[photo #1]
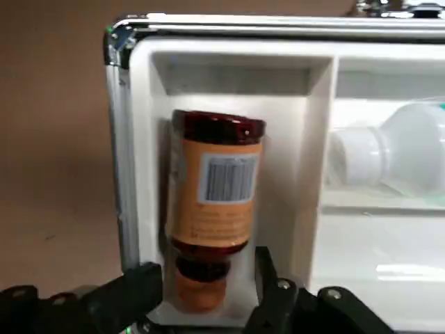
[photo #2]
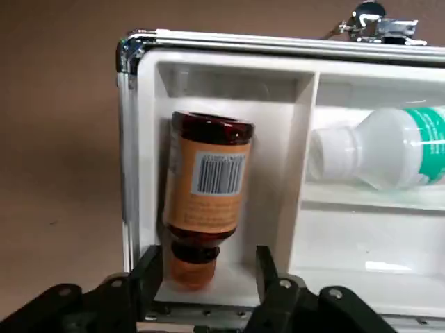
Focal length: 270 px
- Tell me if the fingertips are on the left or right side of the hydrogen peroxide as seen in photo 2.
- left
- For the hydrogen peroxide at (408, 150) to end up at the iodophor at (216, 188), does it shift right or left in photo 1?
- left
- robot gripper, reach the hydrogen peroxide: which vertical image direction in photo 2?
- up
